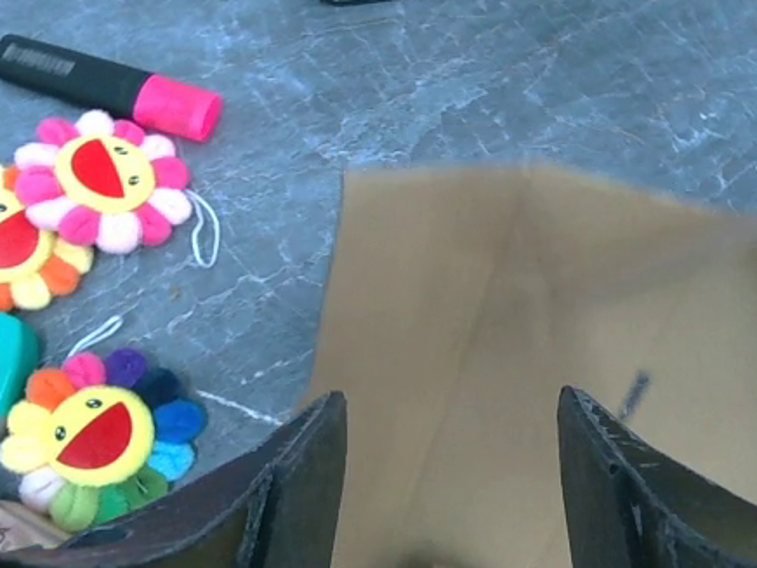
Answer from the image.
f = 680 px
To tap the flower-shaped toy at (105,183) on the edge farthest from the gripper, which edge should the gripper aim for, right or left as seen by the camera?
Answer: left
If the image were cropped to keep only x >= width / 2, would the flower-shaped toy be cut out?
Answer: yes
